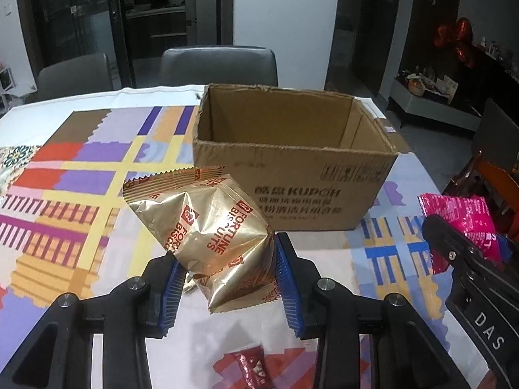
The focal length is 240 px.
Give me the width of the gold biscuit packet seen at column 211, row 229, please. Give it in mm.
39
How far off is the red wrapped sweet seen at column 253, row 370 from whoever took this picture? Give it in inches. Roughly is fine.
7
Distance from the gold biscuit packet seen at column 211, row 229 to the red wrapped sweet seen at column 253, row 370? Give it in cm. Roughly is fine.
20
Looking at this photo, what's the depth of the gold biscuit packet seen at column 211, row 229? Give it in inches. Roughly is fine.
4
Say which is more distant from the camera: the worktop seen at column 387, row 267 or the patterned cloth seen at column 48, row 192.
patterned cloth
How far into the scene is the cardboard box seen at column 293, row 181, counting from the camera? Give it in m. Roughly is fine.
0.26
